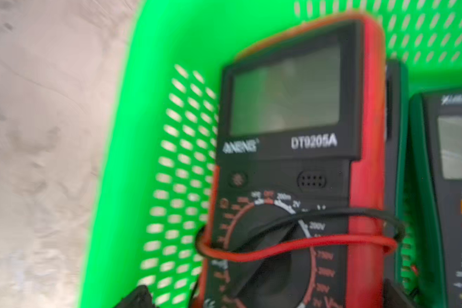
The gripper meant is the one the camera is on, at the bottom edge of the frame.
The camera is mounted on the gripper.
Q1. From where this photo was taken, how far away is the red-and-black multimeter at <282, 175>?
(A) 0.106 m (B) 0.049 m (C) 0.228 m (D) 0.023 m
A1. (A)

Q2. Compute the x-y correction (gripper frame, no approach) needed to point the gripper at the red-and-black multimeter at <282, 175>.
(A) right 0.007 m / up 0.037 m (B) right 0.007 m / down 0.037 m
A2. (A)

